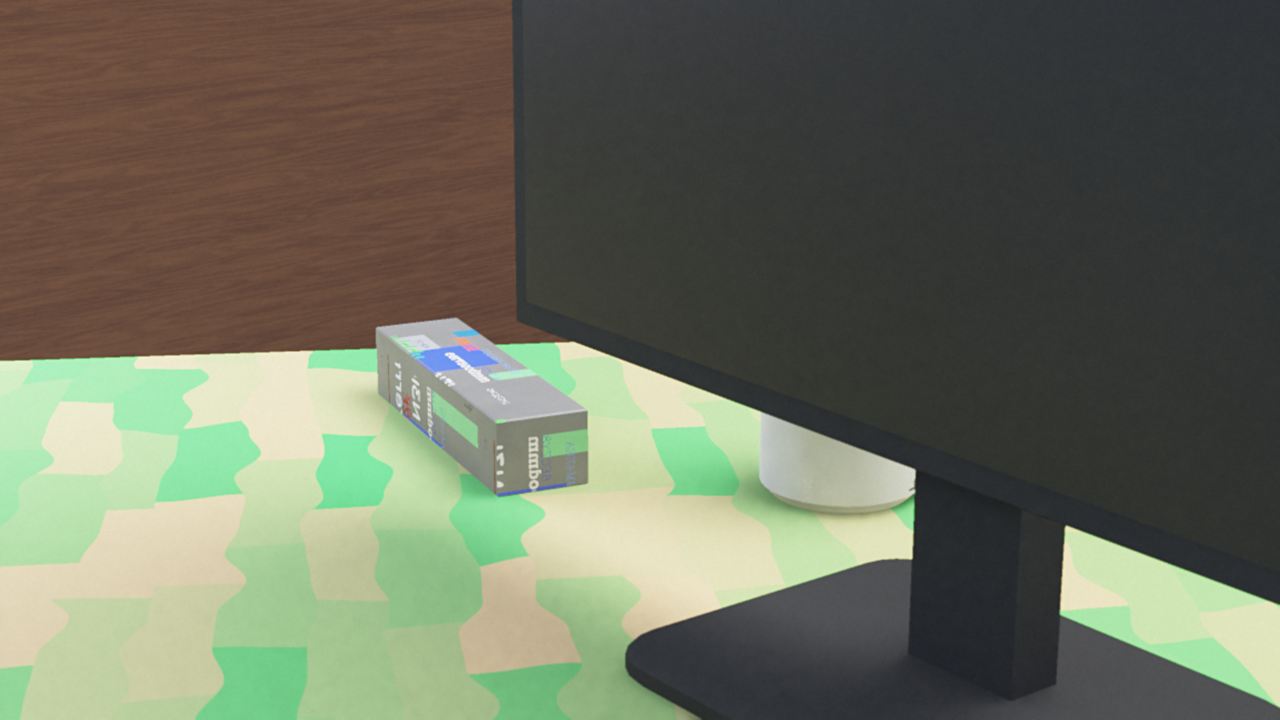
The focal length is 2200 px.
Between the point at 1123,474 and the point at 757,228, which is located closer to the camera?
the point at 1123,474

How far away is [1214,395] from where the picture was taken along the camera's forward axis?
712mm

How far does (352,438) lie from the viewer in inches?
45.39

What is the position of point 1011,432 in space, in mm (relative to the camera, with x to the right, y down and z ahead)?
(133, 26, 788)

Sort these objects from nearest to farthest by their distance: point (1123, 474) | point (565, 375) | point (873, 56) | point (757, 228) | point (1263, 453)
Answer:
point (1263, 453) < point (1123, 474) < point (873, 56) < point (757, 228) < point (565, 375)

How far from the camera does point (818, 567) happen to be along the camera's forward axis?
3.220 ft

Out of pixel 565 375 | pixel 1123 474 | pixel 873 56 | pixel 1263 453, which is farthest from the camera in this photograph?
pixel 565 375

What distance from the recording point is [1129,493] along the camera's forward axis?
2.456ft

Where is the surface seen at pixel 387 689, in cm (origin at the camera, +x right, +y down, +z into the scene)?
(-9.9, 12.9, 85.9)

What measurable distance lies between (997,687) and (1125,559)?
0.184 m

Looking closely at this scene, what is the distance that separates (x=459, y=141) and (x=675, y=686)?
3106 millimetres

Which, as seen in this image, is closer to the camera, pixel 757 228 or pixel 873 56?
pixel 873 56

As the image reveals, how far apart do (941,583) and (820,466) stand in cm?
19.6

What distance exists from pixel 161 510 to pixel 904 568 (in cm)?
35.7

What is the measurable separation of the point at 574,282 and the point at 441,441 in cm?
18.0

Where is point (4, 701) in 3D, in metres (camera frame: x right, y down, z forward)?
(-0.245, 0.132, 0.848)

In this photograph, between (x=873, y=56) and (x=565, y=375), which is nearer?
(x=873, y=56)

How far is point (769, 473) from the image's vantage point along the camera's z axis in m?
1.059

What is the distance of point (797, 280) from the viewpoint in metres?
0.866

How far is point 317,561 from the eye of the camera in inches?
38.86

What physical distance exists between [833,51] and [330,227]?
297.8 cm

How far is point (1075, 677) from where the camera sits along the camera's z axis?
847mm

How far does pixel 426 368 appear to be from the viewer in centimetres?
114.2
